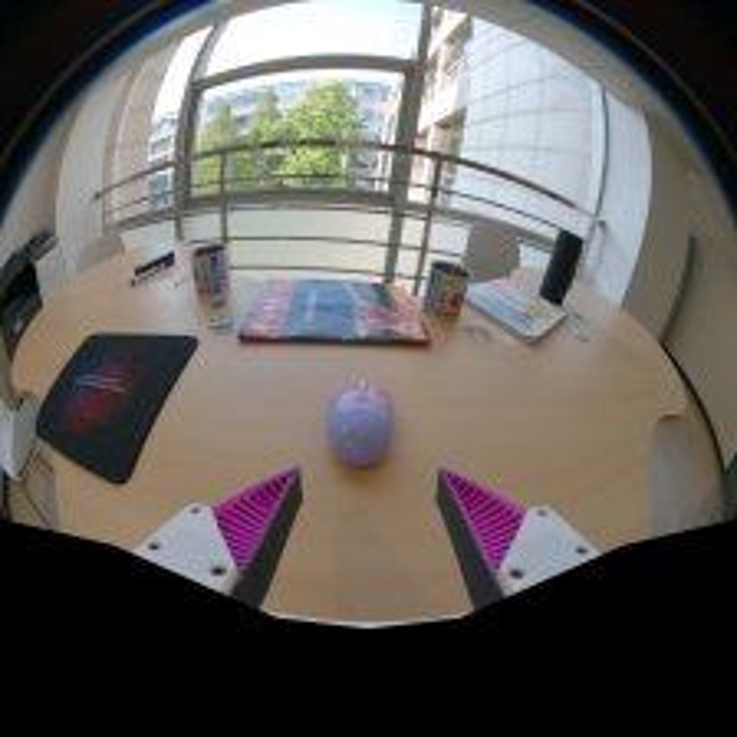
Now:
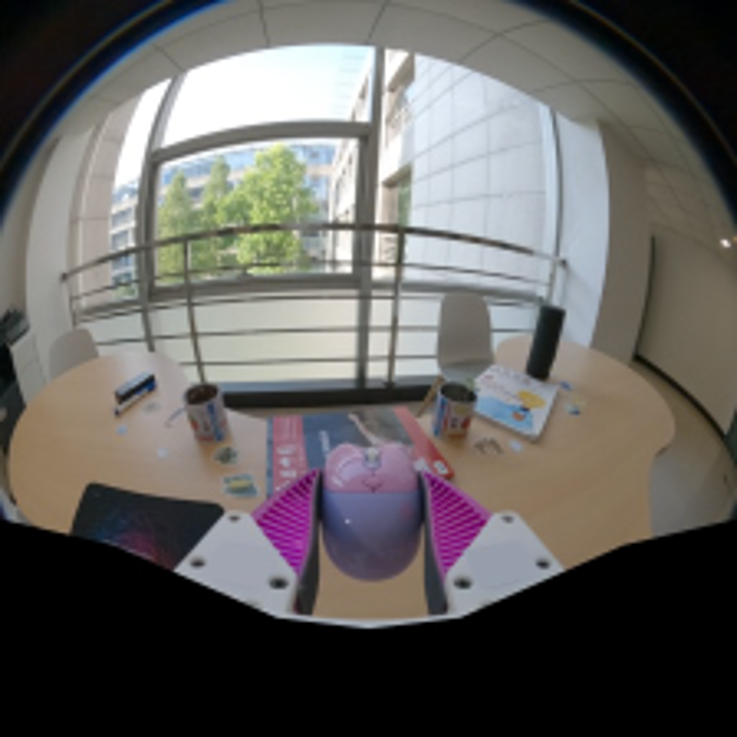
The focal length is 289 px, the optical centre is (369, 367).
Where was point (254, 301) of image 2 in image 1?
[288, 209]
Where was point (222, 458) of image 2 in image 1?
[214, 306]
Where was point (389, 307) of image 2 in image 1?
[421, 228]
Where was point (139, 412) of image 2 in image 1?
[153, 281]
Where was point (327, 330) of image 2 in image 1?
[357, 243]
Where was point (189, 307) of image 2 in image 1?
[222, 214]
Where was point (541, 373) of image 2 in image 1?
[554, 297]
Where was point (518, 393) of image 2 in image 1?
[524, 303]
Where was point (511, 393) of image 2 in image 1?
[517, 301]
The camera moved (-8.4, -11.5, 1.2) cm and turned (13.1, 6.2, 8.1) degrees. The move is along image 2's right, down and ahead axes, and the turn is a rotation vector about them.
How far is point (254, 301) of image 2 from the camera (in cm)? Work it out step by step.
Match in image 1: (288, 209)
Lens distortion: too large to triangulate
Estimated depth ≈ 163.2 cm
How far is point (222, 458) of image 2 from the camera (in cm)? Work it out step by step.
Match in image 1: (214, 306)
Lens distortion: too large to triangulate
Estimated depth ≈ 40.9 cm
